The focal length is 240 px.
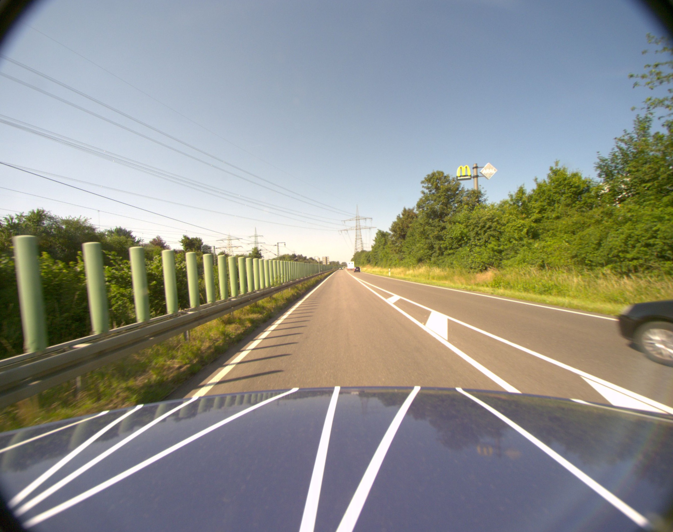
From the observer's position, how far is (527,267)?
13.9 m

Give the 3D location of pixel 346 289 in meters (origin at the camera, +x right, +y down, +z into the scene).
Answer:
(0.63, 1.50, 17.28)

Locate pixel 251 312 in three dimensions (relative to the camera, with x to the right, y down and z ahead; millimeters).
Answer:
(-3064, 1548, 8391)

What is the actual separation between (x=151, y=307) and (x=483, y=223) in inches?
804

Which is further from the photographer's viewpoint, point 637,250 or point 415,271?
point 415,271

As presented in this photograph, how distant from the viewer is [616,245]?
9.30 metres

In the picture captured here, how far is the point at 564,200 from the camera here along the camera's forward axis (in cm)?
1376

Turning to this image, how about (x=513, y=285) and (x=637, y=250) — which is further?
(x=513, y=285)

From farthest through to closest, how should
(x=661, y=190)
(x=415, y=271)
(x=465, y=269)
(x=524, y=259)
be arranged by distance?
(x=415, y=271), (x=465, y=269), (x=524, y=259), (x=661, y=190)

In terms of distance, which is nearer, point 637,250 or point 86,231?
point 637,250

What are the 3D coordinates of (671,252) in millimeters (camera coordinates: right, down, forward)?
(11412, -539, 8076)

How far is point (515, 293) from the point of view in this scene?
39.9 feet

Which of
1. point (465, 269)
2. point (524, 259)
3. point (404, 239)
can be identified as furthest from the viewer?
point (404, 239)

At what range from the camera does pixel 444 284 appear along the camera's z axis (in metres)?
18.9

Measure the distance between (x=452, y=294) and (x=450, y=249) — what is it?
11707mm

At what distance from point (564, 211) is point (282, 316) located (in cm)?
1658

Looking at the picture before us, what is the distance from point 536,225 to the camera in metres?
14.4

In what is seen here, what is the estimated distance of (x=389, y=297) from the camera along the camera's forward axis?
479 inches

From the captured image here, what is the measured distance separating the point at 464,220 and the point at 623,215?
1066 cm

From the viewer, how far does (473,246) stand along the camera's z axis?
61.8 feet

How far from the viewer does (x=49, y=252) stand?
26756 mm

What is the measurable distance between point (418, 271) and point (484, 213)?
1352 centimetres

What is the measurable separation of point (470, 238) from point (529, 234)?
5158mm
